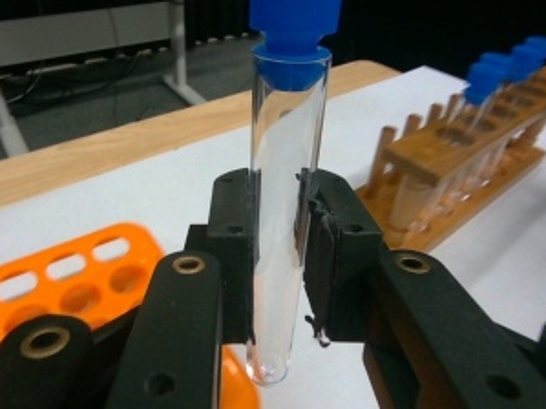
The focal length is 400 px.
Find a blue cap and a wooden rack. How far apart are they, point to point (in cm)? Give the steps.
Blue cap: pixel (484, 73), depth: about 21.2 cm
Wooden rack: pixel (450, 167), depth: about 21.0 cm
Difference in the image plane: about 5.4 cm
Depth difference = 21.2 - 21.0 = 0.2 cm
Straight-line distance = sqrt(difference in the image plane^2 + depth difference^2) = sqrt(5.4^2 + 0.2^2) = 5.4 cm
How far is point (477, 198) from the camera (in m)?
0.306
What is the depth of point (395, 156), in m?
0.218
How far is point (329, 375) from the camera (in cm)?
20.5
